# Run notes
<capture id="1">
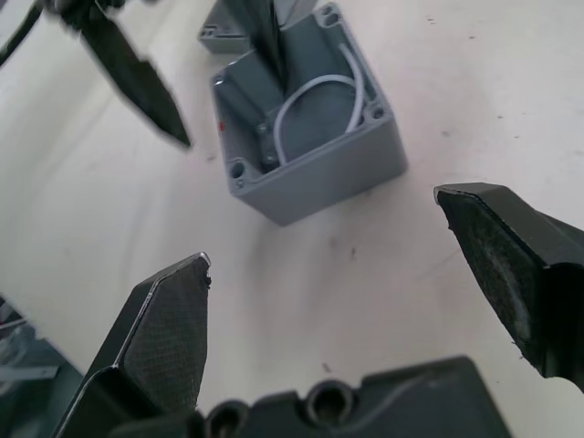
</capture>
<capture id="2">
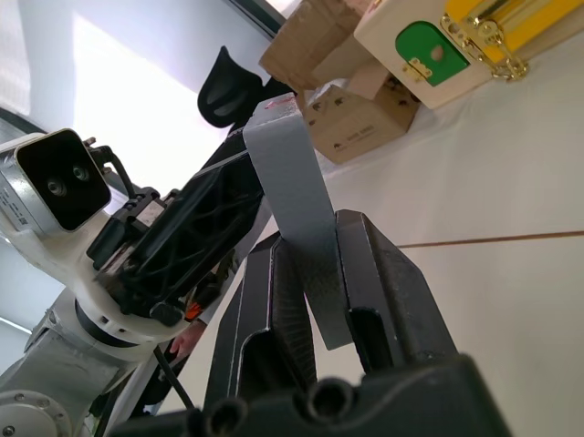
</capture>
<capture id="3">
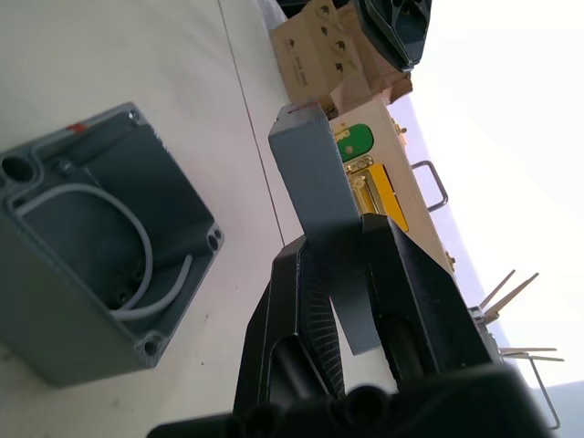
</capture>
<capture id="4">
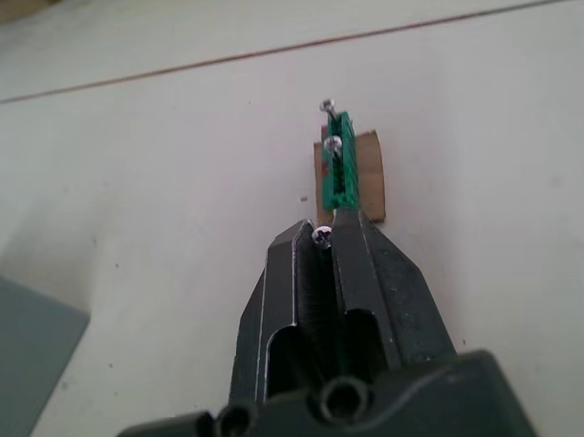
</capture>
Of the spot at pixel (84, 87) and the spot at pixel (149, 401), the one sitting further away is the spot at pixel (84, 87).
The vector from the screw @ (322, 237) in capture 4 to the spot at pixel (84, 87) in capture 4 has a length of 0.20 metres.
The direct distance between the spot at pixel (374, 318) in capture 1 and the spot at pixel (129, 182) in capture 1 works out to 0.17 metres.
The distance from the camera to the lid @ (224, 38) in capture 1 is 0.24 metres.
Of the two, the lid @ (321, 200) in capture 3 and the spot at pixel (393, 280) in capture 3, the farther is the lid @ (321, 200) in capture 3.
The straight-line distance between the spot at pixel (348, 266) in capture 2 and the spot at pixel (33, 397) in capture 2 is 0.20 metres.
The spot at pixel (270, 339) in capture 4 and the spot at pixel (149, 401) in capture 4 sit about 0.07 metres from each other.
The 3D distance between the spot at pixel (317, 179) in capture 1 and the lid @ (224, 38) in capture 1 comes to 0.14 metres.
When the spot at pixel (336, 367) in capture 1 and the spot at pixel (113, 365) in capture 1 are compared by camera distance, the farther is the spot at pixel (336, 367) in capture 1.
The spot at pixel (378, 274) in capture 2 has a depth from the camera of 0.07 metres.
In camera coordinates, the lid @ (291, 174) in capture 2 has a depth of 0.09 metres.
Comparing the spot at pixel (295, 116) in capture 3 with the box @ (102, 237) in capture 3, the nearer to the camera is the spot at pixel (295, 116) in capture 3.
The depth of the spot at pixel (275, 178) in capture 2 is 0.09 metres.
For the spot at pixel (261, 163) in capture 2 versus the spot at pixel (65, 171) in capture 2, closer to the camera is the spot at pixel (261, 163) in capture 2.
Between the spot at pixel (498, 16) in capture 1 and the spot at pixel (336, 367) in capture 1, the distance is 0.20 metres.
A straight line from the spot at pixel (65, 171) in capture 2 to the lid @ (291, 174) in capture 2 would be 0.12 metres long.
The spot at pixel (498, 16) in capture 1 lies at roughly 0.19 metres from the camera.
